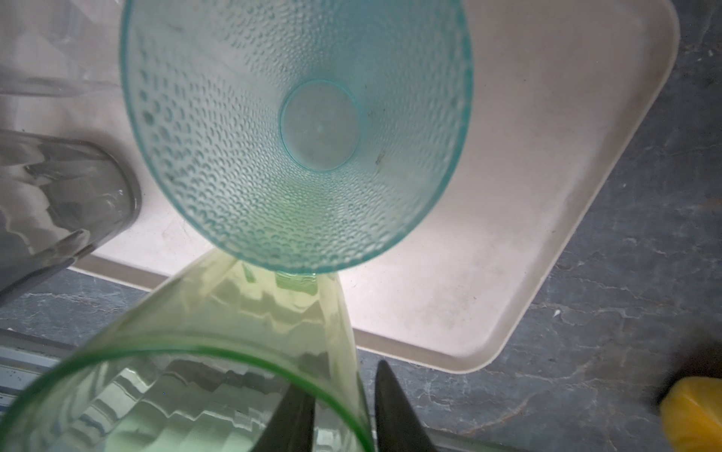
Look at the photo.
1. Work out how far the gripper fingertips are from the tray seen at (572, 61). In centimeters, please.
around 22.0 cm
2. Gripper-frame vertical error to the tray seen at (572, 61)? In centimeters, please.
up 10.4 cm
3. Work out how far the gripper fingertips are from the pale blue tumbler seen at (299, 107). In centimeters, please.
around 14.3 cm
